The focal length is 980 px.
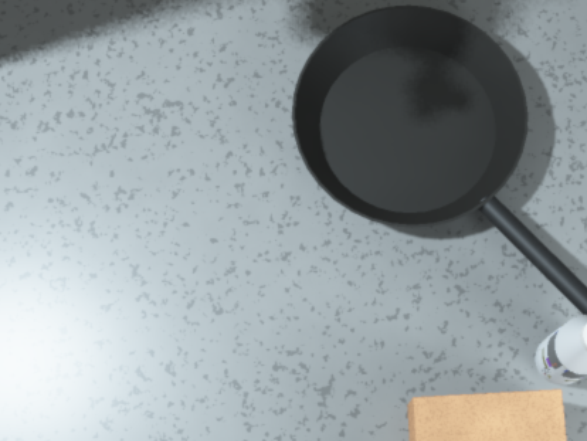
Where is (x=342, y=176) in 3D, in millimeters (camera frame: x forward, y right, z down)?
(1016, 51, -46)

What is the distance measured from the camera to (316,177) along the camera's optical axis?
97.4 cm

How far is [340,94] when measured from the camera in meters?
1.041

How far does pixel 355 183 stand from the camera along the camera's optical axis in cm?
101.3

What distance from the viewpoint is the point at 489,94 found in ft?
3.374

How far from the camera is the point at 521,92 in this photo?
3.242 feet

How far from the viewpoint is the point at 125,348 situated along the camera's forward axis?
98.4cm

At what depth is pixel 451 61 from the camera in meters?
1.044

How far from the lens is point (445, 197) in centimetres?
100.4

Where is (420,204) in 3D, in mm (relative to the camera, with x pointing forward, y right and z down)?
(1004, 131, -16)

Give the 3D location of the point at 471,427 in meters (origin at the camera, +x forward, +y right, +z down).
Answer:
(0.856, 0.158, 0.185)

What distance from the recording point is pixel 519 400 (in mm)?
860
